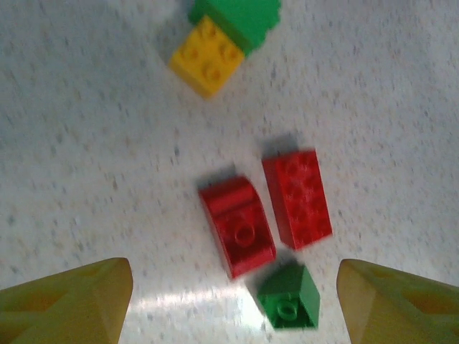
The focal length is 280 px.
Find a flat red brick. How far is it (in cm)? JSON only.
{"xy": [297, 197], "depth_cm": 18.1}
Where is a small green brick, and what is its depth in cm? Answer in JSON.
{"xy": [290, 297], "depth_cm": 18.6}
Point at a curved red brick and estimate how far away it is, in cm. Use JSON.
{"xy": [238, 226], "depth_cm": 16.8}
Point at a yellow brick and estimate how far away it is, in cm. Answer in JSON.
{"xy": [209, 58], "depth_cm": 15.6}
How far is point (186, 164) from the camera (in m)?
0.176
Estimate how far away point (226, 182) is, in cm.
17.9
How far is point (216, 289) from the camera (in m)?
0.188
